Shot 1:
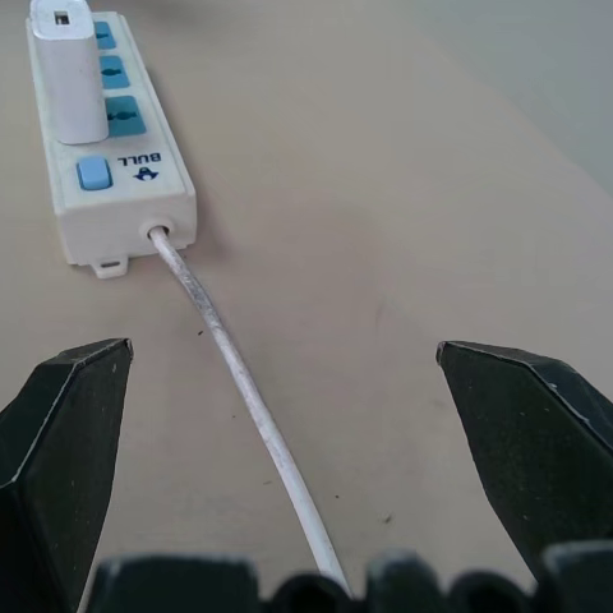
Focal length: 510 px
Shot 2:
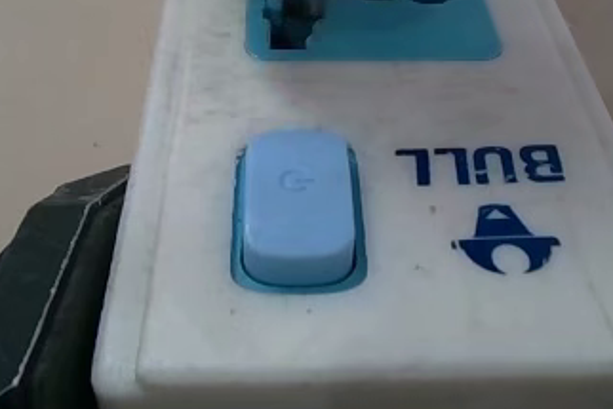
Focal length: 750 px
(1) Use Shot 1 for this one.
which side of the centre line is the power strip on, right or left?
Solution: left
